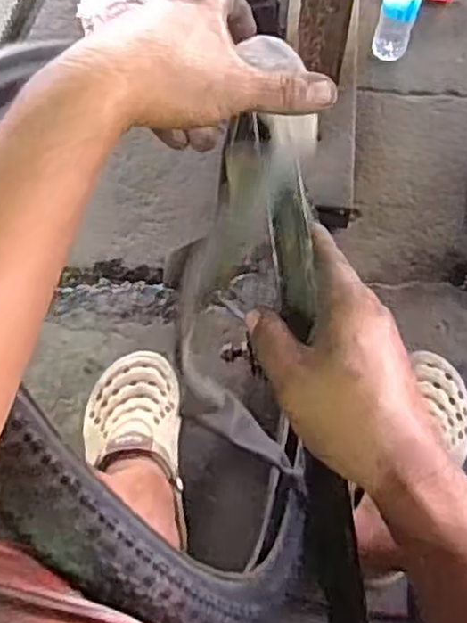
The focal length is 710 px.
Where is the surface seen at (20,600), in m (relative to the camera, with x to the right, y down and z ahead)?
(-0.137, 0.181, 0.506)

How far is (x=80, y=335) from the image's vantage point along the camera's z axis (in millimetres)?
1057

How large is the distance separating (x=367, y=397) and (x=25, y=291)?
183 mm

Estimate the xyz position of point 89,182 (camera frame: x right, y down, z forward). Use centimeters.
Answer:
(-7.3, -6.6, 35.9)

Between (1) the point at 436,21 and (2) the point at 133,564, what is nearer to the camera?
(2) the point at 133,564

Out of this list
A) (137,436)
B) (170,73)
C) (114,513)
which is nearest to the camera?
(170,73)

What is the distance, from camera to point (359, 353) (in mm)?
392

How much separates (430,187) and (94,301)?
0.560 meters

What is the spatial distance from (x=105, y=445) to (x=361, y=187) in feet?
1.784

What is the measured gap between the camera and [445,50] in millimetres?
1231

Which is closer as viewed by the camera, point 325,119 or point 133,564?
point 133,564

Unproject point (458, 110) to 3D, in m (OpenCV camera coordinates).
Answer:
(0.393, -0.350, 1.197)

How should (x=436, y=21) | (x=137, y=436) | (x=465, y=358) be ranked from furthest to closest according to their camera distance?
(x=436, y=21)
(x=465, y=358)
(x=137, y=436)

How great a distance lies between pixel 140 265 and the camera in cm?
110.7

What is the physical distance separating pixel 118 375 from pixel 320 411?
614 mm

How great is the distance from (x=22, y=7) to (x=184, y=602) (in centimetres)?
102.3

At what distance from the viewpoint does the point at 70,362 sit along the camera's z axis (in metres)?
1.038

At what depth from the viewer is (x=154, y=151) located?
1.142 meters

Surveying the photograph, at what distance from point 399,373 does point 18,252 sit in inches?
8.26

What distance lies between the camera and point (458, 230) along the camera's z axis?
3.613 ft

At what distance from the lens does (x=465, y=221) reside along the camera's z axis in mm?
1104

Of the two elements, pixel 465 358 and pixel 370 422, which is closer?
pixel 370 422

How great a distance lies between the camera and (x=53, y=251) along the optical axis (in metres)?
0.360
